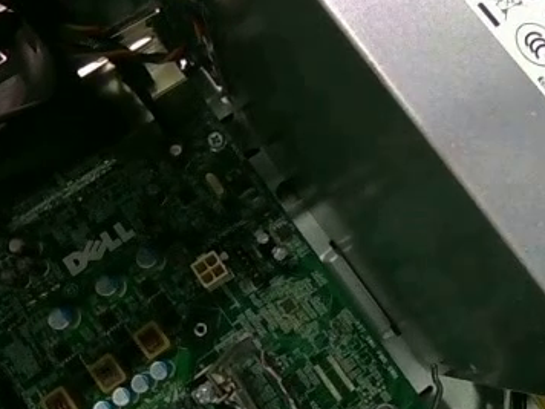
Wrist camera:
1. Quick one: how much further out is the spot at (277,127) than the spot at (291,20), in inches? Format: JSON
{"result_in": 3.2}
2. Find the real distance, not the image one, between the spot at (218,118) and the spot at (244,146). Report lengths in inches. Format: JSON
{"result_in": 0.6}
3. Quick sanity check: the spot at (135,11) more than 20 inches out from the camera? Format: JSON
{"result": false}
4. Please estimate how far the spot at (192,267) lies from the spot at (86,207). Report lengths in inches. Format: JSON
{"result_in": 1.9}
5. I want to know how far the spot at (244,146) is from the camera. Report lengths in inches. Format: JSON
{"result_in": 9.5}
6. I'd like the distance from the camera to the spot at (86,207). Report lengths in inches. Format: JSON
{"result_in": 9.3}
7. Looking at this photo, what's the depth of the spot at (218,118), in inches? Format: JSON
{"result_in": 9.6}
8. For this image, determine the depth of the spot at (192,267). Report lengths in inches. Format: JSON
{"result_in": 8.6}
